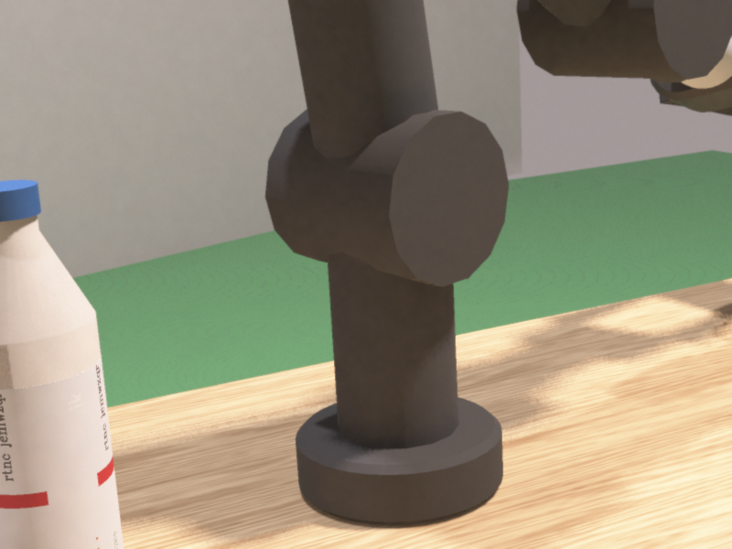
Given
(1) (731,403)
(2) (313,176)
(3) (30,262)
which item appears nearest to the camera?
(3) (30,262)

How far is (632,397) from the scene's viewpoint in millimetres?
784

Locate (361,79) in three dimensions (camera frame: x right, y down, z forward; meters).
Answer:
(-0.002, -0.097, 0.577)

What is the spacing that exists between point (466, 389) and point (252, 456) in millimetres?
172

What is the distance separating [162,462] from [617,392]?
309 mm

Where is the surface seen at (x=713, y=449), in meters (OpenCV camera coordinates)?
(0.207, 0.105, 0.694)

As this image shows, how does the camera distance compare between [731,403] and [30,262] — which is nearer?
[30,262]

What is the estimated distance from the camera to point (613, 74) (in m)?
0.705

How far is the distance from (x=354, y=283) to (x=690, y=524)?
0.706 ft

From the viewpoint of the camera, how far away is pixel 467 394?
806 millimetres

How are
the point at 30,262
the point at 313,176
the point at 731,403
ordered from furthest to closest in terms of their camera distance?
the point at 731,403 > the point at 313,176 > the point at 30,262

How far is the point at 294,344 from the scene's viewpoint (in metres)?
3.545

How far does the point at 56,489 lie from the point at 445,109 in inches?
212.24

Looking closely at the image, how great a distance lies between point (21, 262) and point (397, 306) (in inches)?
7.87

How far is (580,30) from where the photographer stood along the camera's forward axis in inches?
26.89

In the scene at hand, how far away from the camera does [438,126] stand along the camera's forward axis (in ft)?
1.912

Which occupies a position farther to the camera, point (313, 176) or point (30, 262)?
point (313, 176)

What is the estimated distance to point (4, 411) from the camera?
1.643ft

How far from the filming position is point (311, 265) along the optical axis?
14.768 ft

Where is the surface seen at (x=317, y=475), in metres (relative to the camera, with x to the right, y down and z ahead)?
(-0.027, 0.109, 0.634)

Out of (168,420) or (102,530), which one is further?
(168,420)

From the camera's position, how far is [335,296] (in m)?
0.631

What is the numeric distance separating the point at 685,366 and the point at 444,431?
10.67 inches
